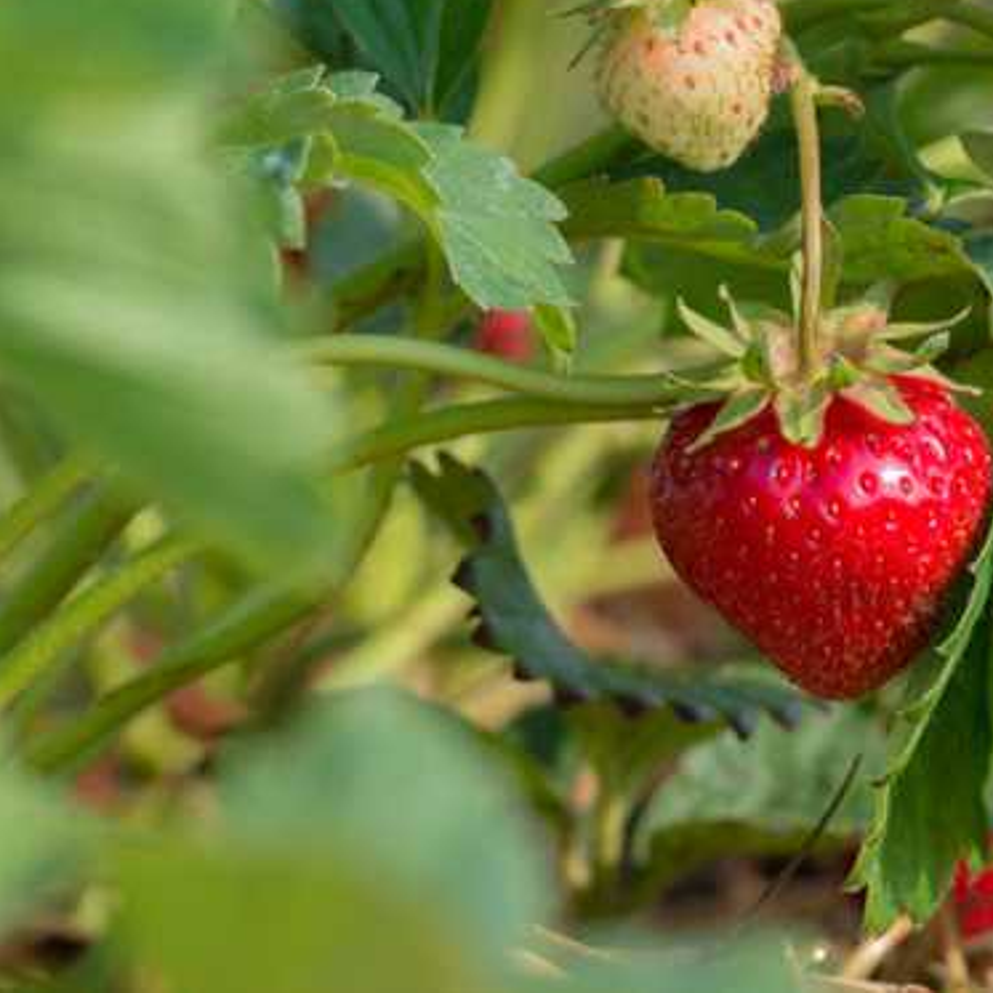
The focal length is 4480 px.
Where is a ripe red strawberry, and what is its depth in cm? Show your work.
Position in the image: (826, 531)
Edge pixels: (658, 541), (981, 520)
Size in the image = sqrt((981 - 658)**2 + (541 - 520)**2) = 324 px
True size ~ 3.3 cm
Distance = focal length * true size / size in the image = 4480 * 3.3 / 324 = 45.6 cm
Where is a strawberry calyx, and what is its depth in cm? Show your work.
Position in the image: (813, 387)
Edge pixels: (680, 379), (943, 352)
Size in the image = sqrt((943 - 680)**2 + (379 - 352)**2) = 264 px
True size ~ 2.7 cm
Distance = focal length * true size / size in the image = 4480 * 2.7 / 264 = 45.8 cm
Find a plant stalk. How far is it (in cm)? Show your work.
Position in the image: (488, 371)
Edge pixels: (296, 344), (677, 397)
Size in the image = sqrt((677 - 296)**2 + (397 - 344)**2) = 385 px
True size ~ 3.8 cm
Distance = focal length * true size / size in the image = 4480 * 3.8 / 385 = 44.2 cm
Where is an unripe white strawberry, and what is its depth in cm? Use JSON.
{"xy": [693, 59], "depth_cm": 44.6}
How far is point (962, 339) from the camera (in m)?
0.487
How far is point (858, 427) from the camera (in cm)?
45.9
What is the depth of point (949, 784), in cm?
47.2
